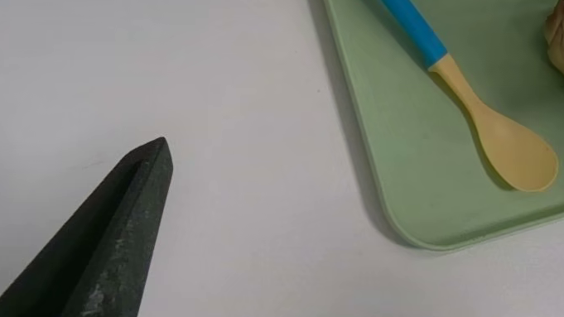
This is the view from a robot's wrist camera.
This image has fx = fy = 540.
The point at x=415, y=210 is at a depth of 0.317 metres.
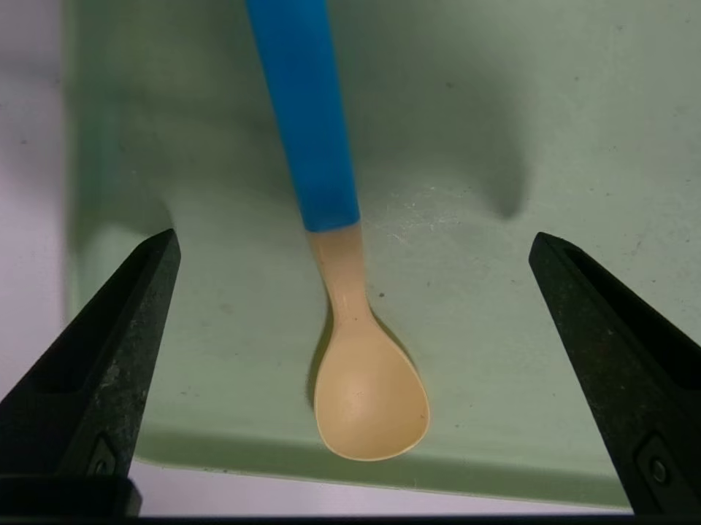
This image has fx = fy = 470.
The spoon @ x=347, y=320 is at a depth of 0.148 metres.
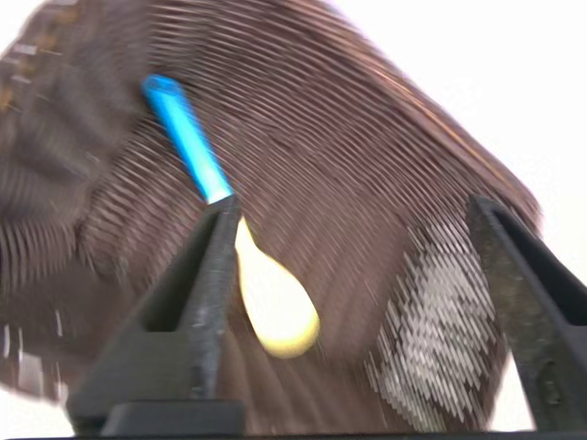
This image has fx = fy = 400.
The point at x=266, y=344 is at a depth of 0.262 metres.
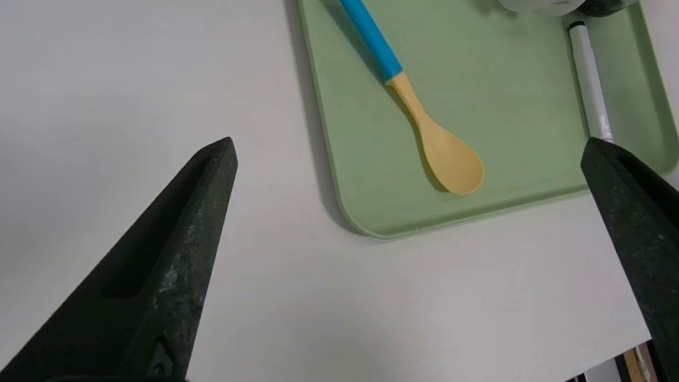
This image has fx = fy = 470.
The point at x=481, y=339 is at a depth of 0.346 metres.
